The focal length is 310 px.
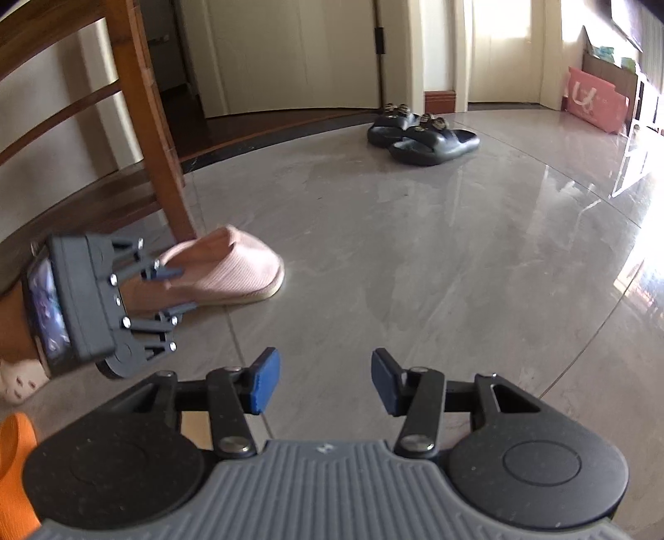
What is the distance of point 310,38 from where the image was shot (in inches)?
33.07

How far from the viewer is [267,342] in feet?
1.035

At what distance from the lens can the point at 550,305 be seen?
1.021ft

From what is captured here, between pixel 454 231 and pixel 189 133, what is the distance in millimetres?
1031

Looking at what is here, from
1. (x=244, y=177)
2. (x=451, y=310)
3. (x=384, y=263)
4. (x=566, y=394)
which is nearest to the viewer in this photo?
(x=566, y=394)

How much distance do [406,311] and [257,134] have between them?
753 millimetres

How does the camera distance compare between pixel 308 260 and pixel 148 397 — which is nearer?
pixel 148 397

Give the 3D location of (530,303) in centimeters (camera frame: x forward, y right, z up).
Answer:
(31.9, 24.0, -3.0)

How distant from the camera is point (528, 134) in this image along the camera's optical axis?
2.548ft

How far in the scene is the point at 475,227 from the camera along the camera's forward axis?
430 mm

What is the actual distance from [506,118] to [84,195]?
1.305 metres

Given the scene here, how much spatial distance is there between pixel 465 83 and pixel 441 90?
0.113m

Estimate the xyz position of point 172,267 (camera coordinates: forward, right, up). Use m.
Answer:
(0.335, -0.189, 0.013)

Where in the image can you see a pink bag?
(593,101)

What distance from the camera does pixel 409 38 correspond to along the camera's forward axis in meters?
0.705

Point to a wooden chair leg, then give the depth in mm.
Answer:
(157, 124), 324 mm

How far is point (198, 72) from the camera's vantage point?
1.029 metres

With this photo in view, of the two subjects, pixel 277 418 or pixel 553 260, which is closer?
pixel 277 418

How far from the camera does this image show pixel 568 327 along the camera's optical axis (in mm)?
285
